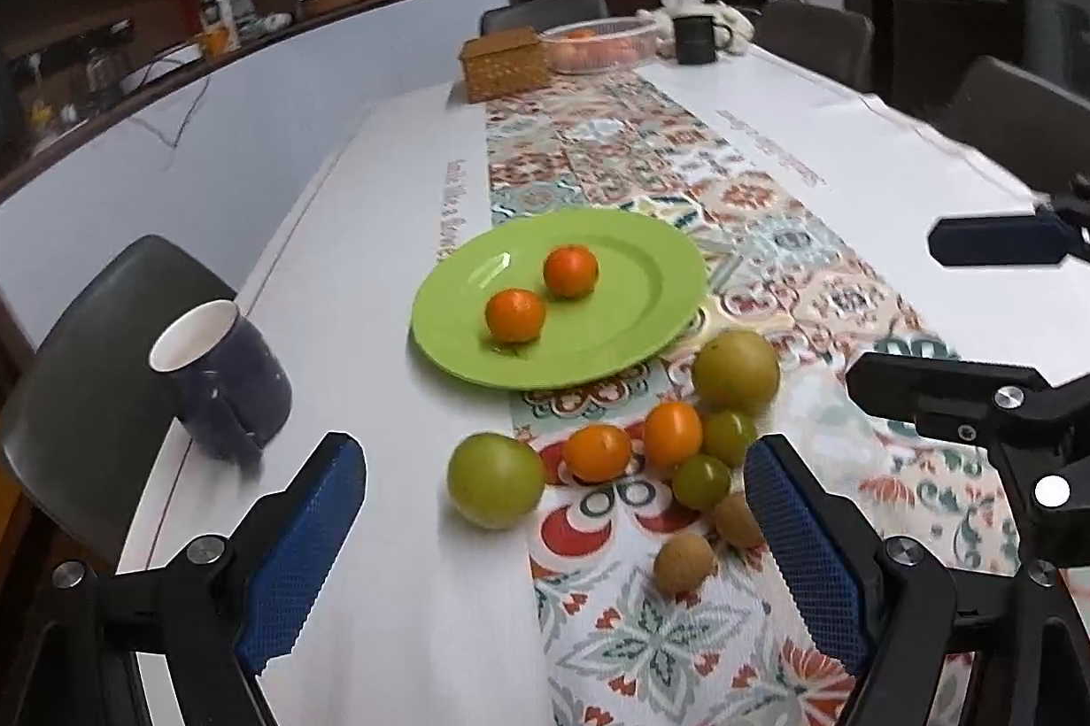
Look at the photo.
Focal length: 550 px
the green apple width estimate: 4.7 cm
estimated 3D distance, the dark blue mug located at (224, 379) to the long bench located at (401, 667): 20.7 cm
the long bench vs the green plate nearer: The long bench
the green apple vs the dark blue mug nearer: The green apple
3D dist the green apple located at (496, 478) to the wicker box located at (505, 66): 86.1 cm
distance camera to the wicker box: 93.6 cm
